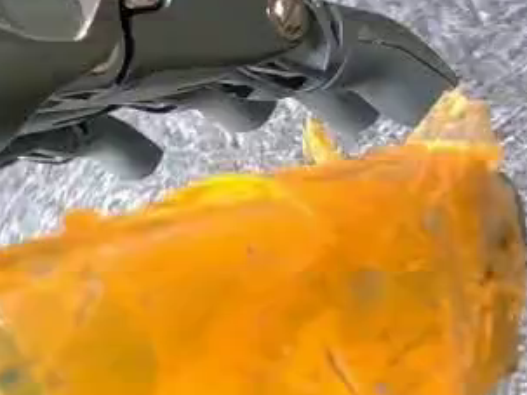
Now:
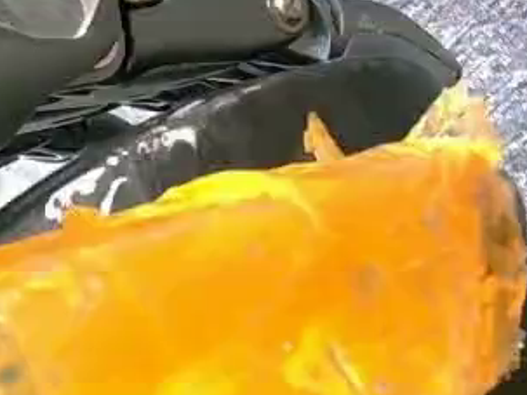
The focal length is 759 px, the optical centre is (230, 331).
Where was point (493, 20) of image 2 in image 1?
out of view
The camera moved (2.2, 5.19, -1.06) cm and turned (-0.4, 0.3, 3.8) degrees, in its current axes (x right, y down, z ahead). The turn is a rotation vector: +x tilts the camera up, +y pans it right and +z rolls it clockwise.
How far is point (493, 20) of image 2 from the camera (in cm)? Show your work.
In image 1: out of view, so can't triangulate
Estimated depth ≈ 60.8 cm
